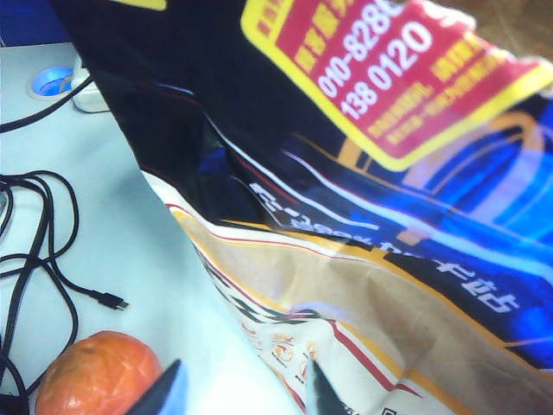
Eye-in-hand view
With the surface at 282,345 set to zero depth, the tape roll at 52,82 sits at 21.1 centimetres.
The straight-line distance between the surface at 253,338 and the tape roll at 52,82 is 43.0 centimetres.
Of the surface at 157,309 and the surface at 304,377, the camera is closer to the surface at 304,377.
distance from the surface at 78,223 to the surface at 157,309 is roughly 12.5 centimetres
